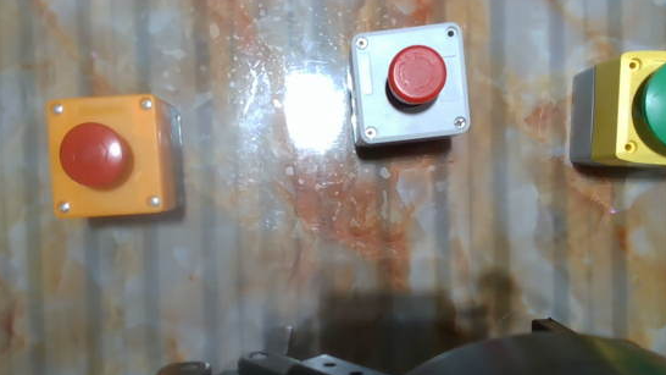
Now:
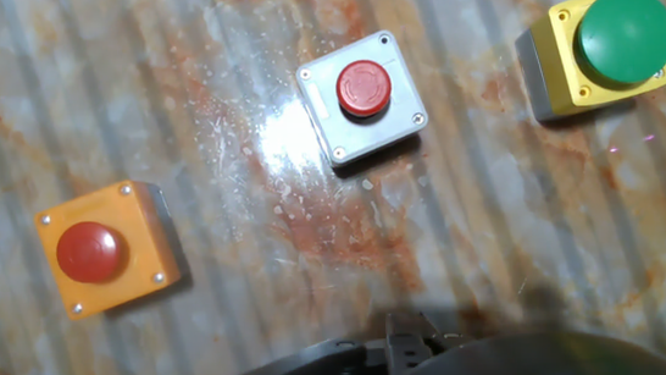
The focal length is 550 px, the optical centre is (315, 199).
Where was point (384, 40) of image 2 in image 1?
[451, 34]
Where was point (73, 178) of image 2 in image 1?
[95, 77]
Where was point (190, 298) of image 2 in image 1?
[178, 231]
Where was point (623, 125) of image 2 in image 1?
[652, 191]
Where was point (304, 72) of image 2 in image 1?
[360, 41]
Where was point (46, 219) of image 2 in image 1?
[59, 109]
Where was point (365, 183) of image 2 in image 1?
[383, 171]
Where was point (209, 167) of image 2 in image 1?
[233, 108]
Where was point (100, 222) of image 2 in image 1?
[113, 129]
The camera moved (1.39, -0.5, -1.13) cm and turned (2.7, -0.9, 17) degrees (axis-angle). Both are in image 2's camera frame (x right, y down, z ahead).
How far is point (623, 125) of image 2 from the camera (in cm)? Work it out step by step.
In image 1: (652, 191)
Lens distortion: small
Without the rotation = (652, 191) rotated by (-2.7, 0.9, -17) degrees = (649, 117)
Disparity in x = 649 - 623 = 26 px
Pixels from centre = 649 - 315 = 334 px
Depth = (focal length * move right - pixels from centre * move ahead) / disparity = (550 * 1.39 - 334 * (-1.13)) / 26 = (764.5 - (-377.42)) / 26 = 1141.92 / 26 = 43.9 cm
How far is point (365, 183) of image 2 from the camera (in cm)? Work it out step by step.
In image 1: (383, 171)
Lens distortion: small
Without the rotation = (383, 171) rotated by (-2.7, 0.9, -17) degrees = (384, 177)
Disparity in x = 384 - 365 = 19 px
Pixels from centre = 384 - 315 = 69 px
Depth = (focal length * move right - pixels from centre * move ahead) / disparity = (550 * 1.39 - 69 * (-1.13)) / 19 = (764.5 - (-77.97)) / 19 = 842.47 / 19 = 44.3 cm
